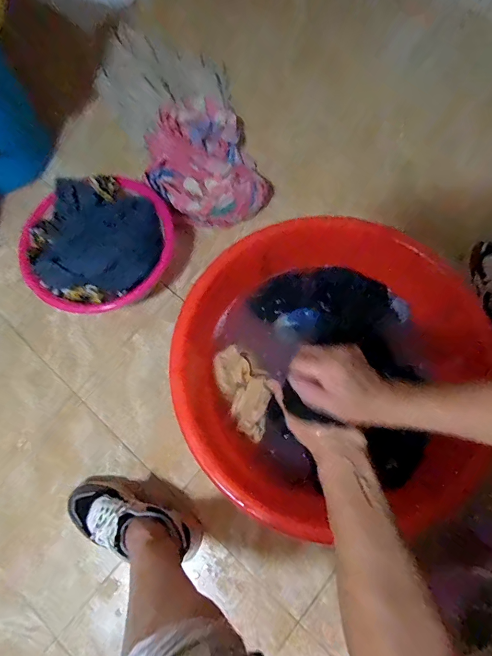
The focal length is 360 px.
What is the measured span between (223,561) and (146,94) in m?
1.10

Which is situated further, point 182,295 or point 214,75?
point 214,75

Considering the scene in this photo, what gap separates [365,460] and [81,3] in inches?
67.93

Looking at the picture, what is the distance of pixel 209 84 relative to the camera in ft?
3.24

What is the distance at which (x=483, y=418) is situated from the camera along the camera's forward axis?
0.34 metres

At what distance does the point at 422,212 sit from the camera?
1007mm

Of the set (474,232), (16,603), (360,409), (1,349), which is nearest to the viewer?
(360,409)

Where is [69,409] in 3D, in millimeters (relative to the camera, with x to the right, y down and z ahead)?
(-367, 170, 738)

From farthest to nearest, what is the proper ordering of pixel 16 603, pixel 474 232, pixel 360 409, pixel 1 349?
pixel 474 232 > pixel 1 349 > pixel 16 603 > pixel 360 409

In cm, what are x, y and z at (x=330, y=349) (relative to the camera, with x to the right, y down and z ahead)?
(9.7, 2.4, 40.6)

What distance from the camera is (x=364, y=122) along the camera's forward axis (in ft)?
2.98

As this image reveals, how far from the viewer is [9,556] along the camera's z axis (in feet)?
2.12

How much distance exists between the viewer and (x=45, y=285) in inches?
27.49

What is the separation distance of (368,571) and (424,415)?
154 mm

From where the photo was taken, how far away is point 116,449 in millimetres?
701

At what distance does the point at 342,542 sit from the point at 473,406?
7.12 inches

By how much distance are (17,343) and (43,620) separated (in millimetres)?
523

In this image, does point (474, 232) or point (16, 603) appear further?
point (474, 232)

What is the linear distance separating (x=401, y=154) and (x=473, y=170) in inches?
6.82

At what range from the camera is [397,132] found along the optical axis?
0.88 metres

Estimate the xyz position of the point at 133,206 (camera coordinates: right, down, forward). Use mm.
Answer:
(-233, -251, 738)

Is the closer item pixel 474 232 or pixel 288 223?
pixel 288 223

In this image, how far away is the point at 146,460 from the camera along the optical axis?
0.69 m
